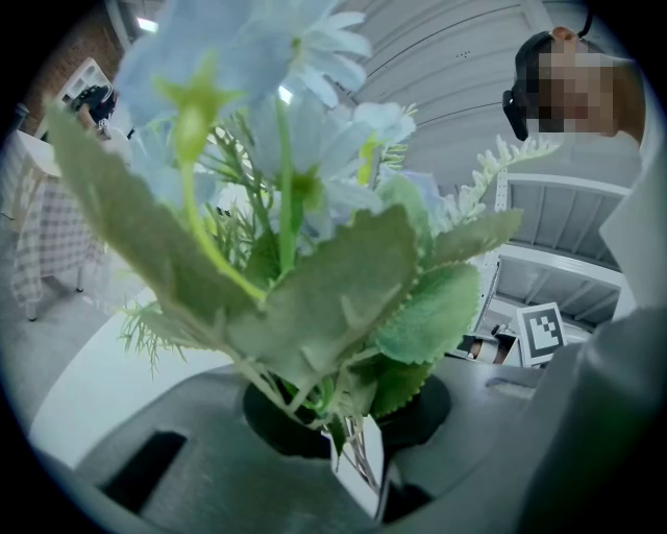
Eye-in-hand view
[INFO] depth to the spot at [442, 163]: 4.9 feet.
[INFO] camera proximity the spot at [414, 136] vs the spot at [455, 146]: The spot at [455, 146].
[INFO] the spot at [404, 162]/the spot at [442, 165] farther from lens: The spot at [404, 162].
